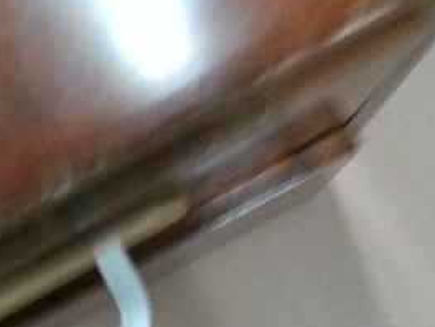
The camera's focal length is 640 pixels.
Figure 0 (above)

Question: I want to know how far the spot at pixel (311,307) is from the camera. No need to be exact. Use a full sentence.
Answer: The camera sees the spot at pixel (311,307) at a depth of 30 cm.

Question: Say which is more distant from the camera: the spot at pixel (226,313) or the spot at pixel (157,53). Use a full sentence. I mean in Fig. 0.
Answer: Of the spot at pixel (226,313) and the spot at pixel (157,53), the one with the larger depth is the spot at pixel (226,313).

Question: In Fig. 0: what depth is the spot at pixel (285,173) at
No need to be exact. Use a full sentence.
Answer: Looking through the camera, the spot at pixel (285,173) is about 20 cm away.

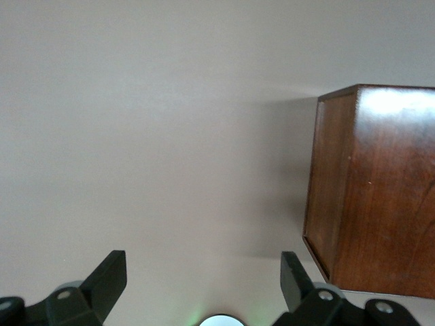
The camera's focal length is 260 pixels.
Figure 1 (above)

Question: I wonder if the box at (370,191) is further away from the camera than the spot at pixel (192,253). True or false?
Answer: false

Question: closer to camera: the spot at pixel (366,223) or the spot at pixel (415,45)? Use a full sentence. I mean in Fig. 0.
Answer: From the camera's viewpoint, the closer of the spot at pixel (366,223) and the spot at pixel (415,45) is the spot at pixel (415,45).

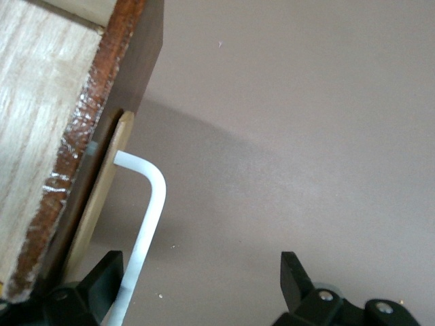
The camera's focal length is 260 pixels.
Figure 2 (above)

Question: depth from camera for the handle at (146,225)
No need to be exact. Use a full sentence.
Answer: Seen from the camera, the handle at (146,225) lies at a depth of 14 cm.

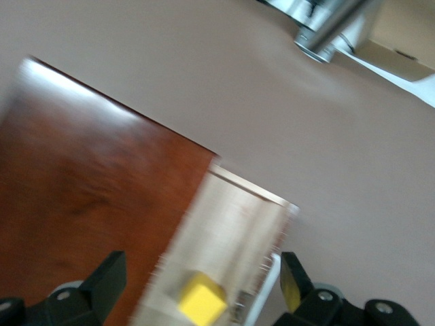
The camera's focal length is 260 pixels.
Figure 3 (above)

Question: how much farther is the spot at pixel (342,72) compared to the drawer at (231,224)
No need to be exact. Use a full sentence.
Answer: The distance from the camera to the spot at pixel (342,72) exceeds that to the drawer at (231,224) by 15 cm.

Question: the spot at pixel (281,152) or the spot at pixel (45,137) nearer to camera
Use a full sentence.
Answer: Comparing the spot at pixel (281,152) and the spot at pixel (45,137), the smaller distance from the camera belongs to the spot at pixel (45,137).

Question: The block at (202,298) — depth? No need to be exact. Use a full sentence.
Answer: Looking through the camera, the block at (202,298) is about 37 cm away.

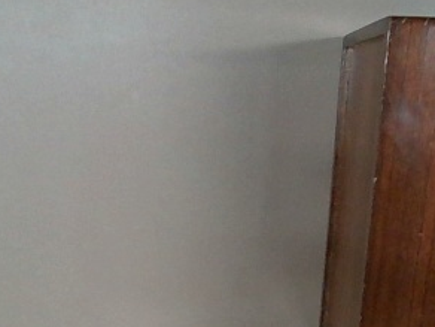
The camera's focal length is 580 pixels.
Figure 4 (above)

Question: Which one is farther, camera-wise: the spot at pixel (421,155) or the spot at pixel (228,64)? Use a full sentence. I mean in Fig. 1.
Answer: Ranking the spot at pixel (421,155) and the spot at pixel (228,64) by depth, the farther comes out as the spot at pixel (228,64).

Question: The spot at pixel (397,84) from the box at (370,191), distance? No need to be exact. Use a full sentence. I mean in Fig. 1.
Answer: The actual distance between the spot at pixel (397,84) and the box at (370,191) is close to 32 cm.

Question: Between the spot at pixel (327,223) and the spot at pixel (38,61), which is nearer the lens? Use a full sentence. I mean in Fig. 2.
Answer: For the spot at pixel (38,61) versus the spot at pixel (327,223), closer to the camera is the spot at pixel (38,61).

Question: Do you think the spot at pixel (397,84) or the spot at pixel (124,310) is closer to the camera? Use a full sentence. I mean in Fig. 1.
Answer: Of the spot at pixel (397,84) and the spot at pixel (124,310), the lower depth value goes to the spot at pixel (397,84).

